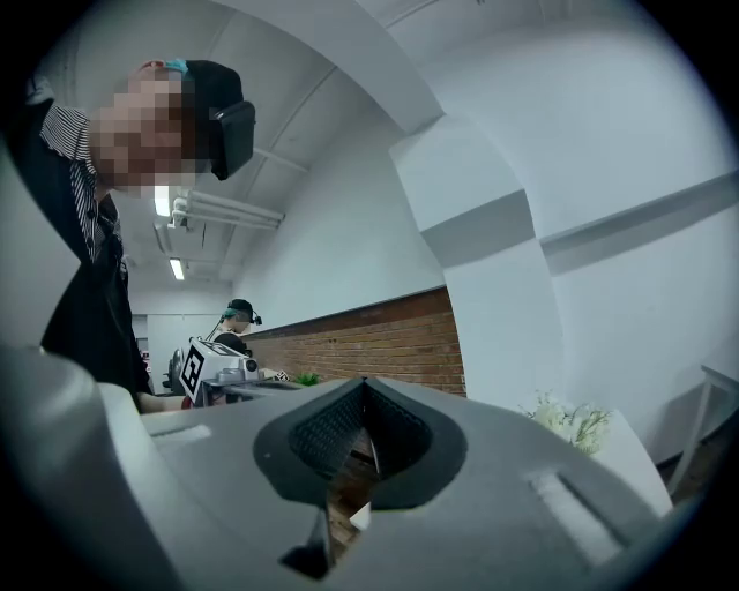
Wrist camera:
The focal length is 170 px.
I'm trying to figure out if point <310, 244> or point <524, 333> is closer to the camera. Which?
point <524, 333>
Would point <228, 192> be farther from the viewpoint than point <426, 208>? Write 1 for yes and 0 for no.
1
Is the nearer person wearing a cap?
Yes, the nearer person is wearing a black cap.
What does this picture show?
A fisheye view past a gripper's dark jaws shows a person in a black cap leaning over in a white room, with another capped person farther back.
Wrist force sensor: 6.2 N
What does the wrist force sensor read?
6.2 N
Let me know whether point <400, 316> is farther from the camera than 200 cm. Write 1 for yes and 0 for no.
0
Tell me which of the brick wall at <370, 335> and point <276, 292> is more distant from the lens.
point <276, 292>
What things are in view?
There are two people in caps, a gripper, a device with a black-and-white marker, a brick wall, white flowers, a green plant, pipes and ceiling lights.
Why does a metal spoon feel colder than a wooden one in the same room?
Metal conducts heat away from your hand faster than wood does.
